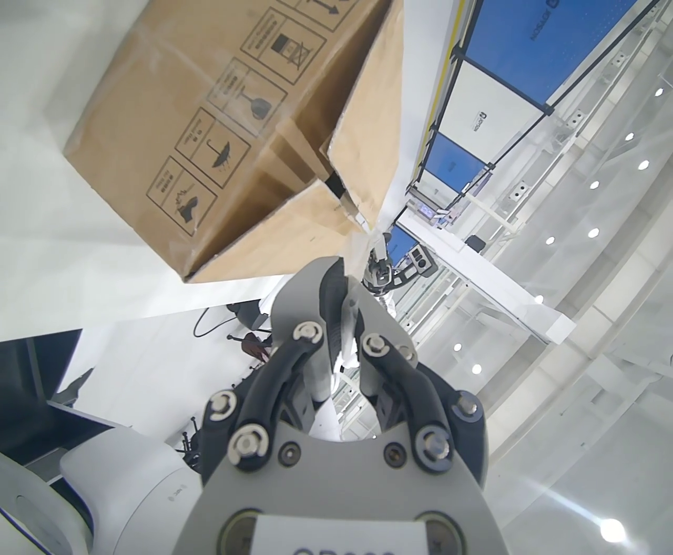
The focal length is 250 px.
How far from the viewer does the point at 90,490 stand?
15.14 inches

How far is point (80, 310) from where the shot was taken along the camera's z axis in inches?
11.65

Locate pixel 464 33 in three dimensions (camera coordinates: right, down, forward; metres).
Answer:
(1.114, -2.267, 2.159)

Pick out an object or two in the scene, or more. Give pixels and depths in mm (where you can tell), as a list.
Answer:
- tape [357,247]
- box [211,132]: 157 mm

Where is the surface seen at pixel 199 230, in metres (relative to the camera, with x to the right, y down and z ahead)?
(-0.094, -0.031, 0.161)

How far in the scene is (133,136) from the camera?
16.9cm

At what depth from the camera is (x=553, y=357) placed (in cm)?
404.6

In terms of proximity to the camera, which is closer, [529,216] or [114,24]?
[114,24]

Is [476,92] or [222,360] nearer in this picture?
[476,92]

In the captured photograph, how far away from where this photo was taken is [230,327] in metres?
2.680

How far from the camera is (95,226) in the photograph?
0.252 metres

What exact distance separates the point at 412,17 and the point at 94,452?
246.7cm

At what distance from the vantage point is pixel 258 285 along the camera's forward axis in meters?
0.738

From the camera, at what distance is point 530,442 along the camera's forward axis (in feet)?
13.168

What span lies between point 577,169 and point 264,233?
23.092 ft

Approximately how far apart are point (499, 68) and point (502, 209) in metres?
3.633

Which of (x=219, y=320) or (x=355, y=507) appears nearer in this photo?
(x=355, y=507)

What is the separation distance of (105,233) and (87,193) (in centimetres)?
5.6
